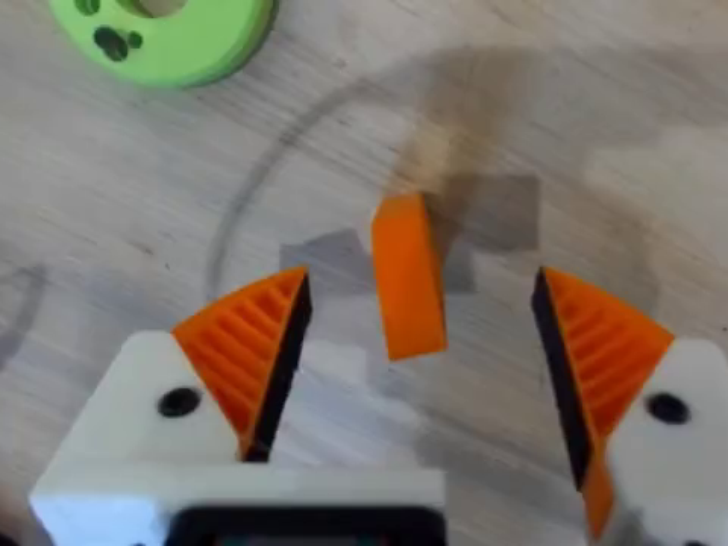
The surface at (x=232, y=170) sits 259 mm from the camera.
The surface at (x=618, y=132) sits 237 mm from the camera.
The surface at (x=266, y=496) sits 115 mm from the camera.
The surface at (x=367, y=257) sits 264 mm from the camera.
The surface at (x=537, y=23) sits 228 mm from the camera.
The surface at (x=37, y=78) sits 256 mm from the camera.
